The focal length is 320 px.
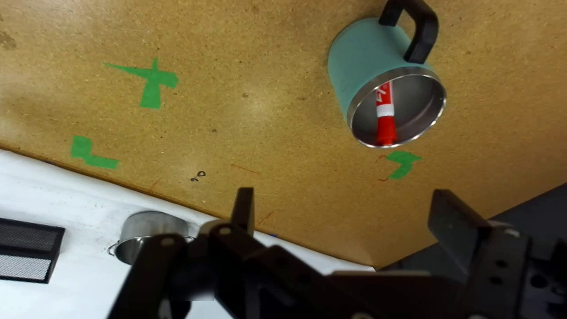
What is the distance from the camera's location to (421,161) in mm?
537

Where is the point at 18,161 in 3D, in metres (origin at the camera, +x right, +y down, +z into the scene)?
(-0.353, 0.000, 0.434)

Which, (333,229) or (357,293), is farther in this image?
(333,229)

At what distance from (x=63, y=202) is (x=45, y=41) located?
279mm

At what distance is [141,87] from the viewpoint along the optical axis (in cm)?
38.2

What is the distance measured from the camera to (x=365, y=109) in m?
0.342

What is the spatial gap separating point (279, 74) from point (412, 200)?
1.287 feet

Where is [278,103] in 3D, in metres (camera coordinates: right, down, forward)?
(-0.006, -0.075, 0.420)

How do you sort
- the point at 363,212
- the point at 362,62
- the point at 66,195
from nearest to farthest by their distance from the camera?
1. the point at 362,62
2. the point at 66,195
3. the point at 363,212

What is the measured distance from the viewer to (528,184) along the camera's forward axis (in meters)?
0.622

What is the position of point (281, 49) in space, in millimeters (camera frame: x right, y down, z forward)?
(-2, -125, 364)

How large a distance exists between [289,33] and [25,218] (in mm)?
524

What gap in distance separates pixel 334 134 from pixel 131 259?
41.7cm

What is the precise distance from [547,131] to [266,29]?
476 millimetres

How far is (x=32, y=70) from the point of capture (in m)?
0.351

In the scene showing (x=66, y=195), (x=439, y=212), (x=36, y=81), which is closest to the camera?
(x=439, y=212)

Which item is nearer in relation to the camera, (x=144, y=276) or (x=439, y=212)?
(x=144, y=276)

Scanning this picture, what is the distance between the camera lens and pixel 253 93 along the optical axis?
15.92 inches

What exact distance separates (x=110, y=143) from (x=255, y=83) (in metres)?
0.216

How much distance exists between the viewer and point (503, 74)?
42.1 cm

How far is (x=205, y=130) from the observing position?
440 millimetres

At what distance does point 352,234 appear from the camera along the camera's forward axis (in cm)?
70.1

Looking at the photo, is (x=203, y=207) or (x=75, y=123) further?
(x=203, y=207)
